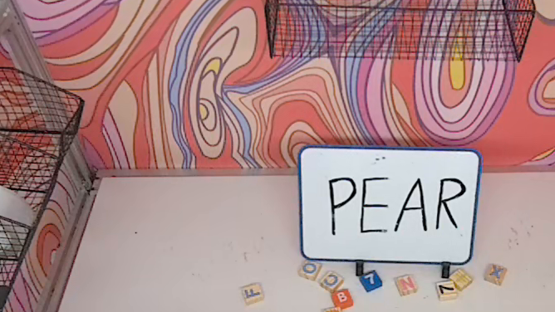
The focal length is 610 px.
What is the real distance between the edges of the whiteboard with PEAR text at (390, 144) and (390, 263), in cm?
20.6
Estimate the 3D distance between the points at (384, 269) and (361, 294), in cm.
6.1
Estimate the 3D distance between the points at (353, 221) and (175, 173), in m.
0.44
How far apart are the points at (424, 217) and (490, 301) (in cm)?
18.8
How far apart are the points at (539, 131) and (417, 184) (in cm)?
34.9
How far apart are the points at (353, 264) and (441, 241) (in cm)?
15.7
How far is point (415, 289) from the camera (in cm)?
104.0
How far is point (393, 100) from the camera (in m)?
1.15
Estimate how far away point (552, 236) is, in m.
1.12
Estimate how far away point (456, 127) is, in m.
1.20
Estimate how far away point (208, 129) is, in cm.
119.3
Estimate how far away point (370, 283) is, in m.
1.04
